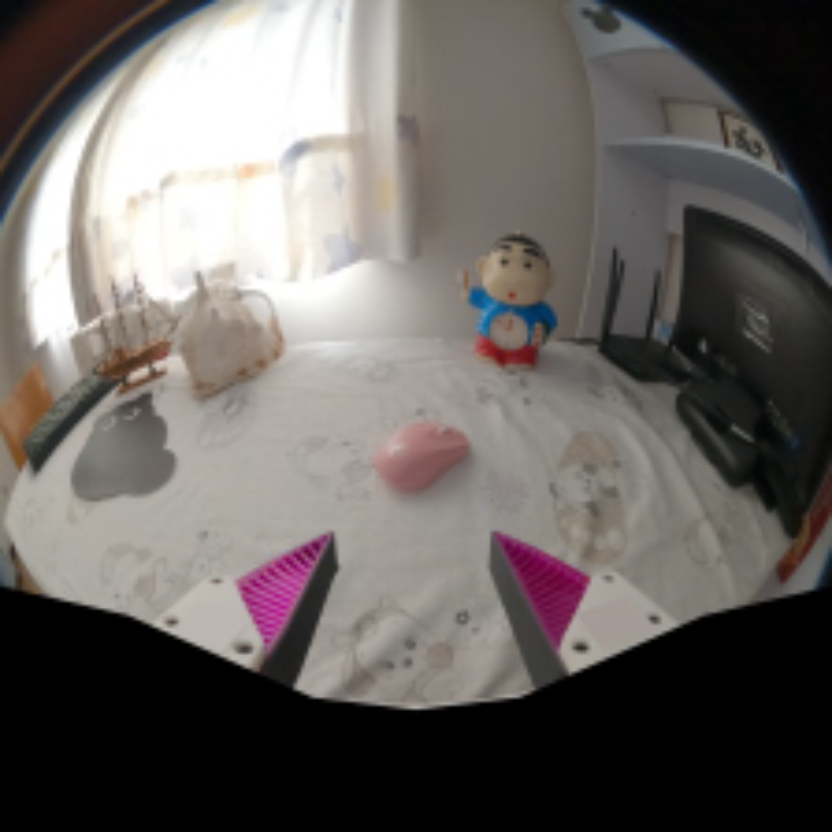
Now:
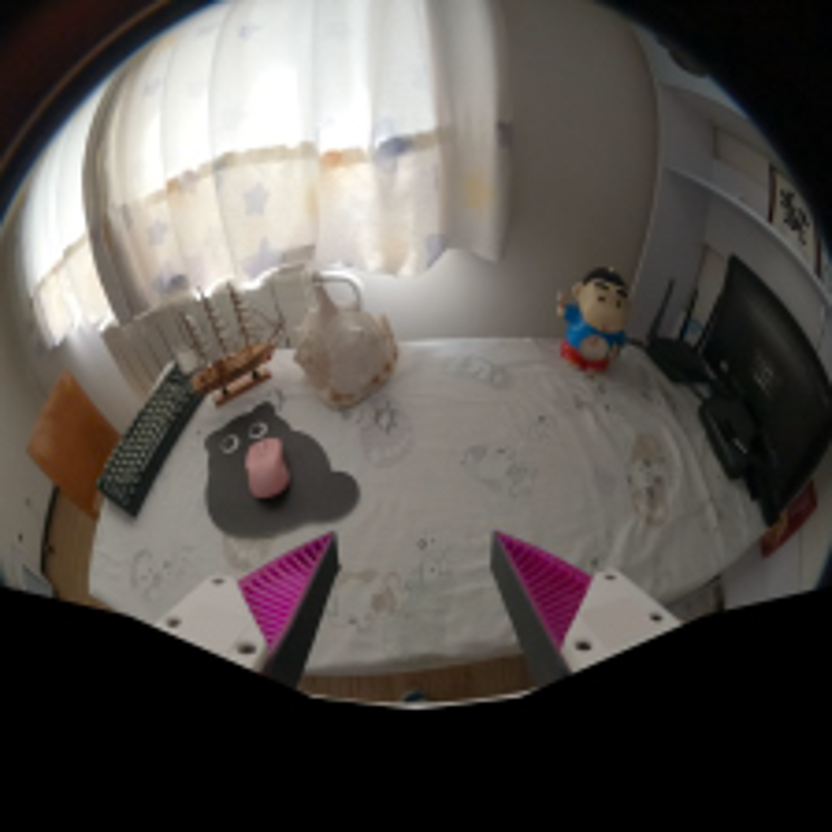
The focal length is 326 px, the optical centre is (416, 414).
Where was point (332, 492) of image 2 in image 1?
[153, 469]
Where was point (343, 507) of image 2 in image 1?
[155, 483]
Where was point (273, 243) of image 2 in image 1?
[202, 257]
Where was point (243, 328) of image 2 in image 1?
[143, 321]
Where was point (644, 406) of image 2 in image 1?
[589, 403]
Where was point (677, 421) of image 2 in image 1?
[643, 420]
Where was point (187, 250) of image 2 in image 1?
[136, 263]
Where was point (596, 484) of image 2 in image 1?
[488, 493]
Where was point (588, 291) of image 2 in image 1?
[492, 261]
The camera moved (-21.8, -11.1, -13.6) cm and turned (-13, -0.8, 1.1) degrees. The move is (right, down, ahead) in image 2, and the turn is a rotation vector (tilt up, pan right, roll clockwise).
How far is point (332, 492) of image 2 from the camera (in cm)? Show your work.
In image 1: (153, 469)
Lens distortion: too large to triangulate
Estimated depth ≈ 46.8 cm
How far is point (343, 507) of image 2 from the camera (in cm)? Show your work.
In image 1: (155, 483)
Lens distortion: too large to triangulate
Estimated depth ≈ 45.3 cm
